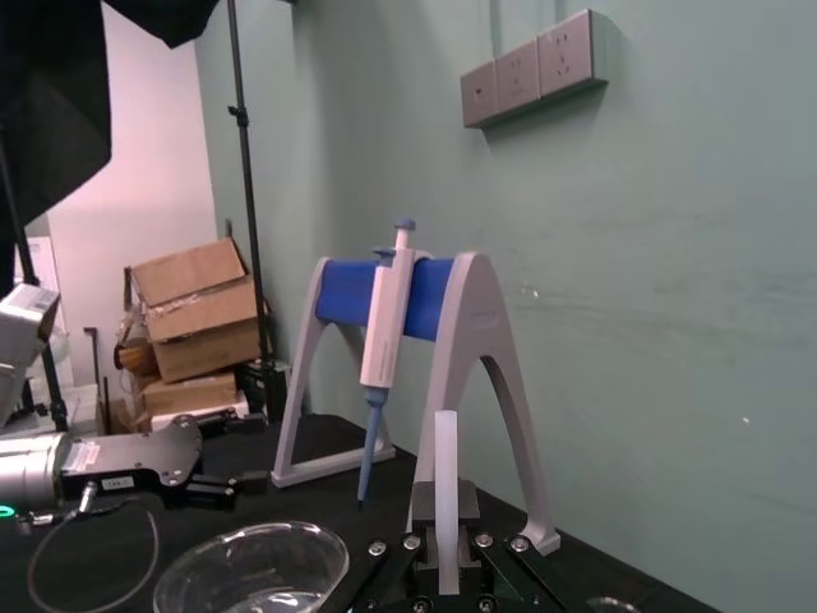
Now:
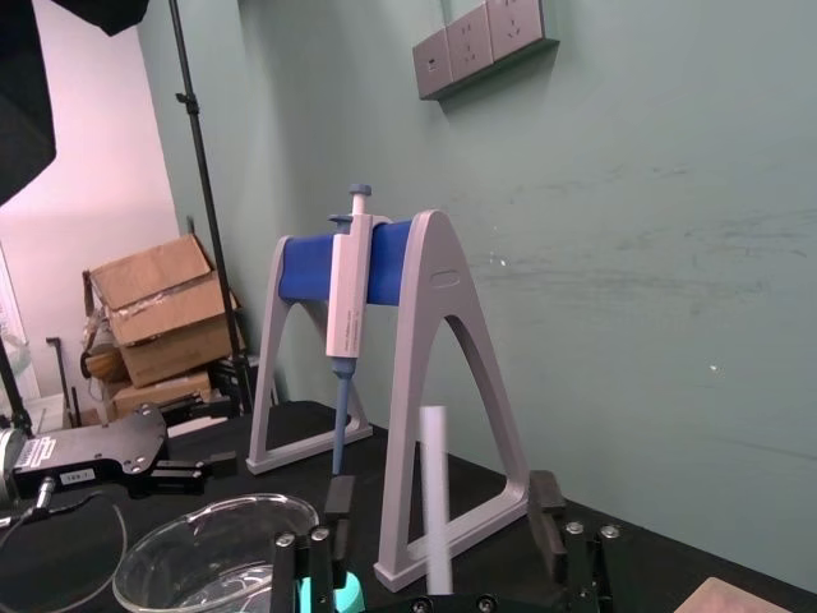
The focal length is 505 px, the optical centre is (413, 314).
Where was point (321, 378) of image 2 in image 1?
[346, 393]
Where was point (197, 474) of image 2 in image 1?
[229, 491]
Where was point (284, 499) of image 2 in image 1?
[317, 530]
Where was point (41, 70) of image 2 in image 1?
[105, 79]
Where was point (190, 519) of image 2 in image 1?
[225, 540]
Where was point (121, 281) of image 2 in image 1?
[160, 279]
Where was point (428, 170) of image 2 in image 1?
[467, 196]
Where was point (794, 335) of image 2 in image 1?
out of view
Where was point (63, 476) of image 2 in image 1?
[104, 482]
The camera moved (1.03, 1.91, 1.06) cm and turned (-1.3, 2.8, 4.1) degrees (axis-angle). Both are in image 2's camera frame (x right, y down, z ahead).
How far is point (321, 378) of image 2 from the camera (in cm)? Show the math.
In image 1: (346, 393)
Lens distortion: small
Without the rotation = (346, 393) rotated by (1.3, -2.8, -4.1) degrees = (326, 387)
Disparity in y = 387 − 378 = 9 px, too small to triangulate
Depth by eye ≈ 152.5 cm
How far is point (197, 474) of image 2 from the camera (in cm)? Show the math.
In image 1: (229, 491)
Lens distortion: small
Without the rotation = (229, 491) rotated by (1.3, -2.8, -4.1) degrees = (215, 495)
Disparity in y = 495 − 474 = 21 px
Pixels from centre = 495 − 314 = 181 px
Depth = (focal length × move down − pixels from centre × move ahead) ÷ disparity = (505 × 1.91 − 181 × 1.06) ÷ 21 = (964.55 − 191.86) ÷ 21 = 772.69 ÷ 21 = 36.8 cm
